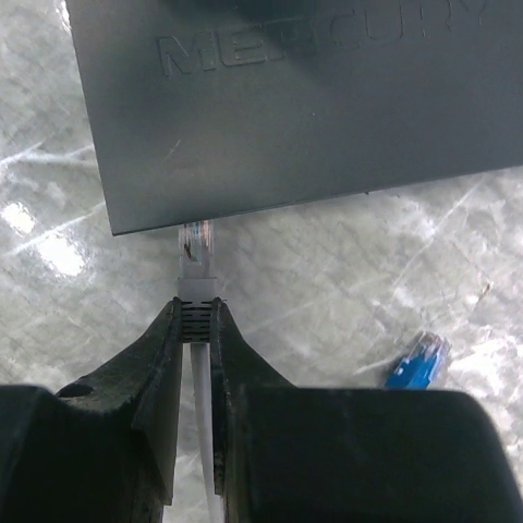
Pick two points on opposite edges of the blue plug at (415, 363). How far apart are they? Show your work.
Actual size: about 1.7 cm
Endpoints: (404, 353), (434, 380)
Apparent size = sqrt((434 - 404)^2 + (380 - 353)^2) = 40 px
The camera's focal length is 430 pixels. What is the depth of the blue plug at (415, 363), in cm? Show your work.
Depth = focal length * actual size / apparent size = 430 * 1.7 / 40 = 18.3 cm
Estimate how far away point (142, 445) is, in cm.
5.2
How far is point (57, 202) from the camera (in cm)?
15.5
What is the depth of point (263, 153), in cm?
13.1
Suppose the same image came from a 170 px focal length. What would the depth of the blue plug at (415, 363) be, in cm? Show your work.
Depth = focal length * actual size / apparent size = 170 * 1.7 / 40 = 7.2 cm
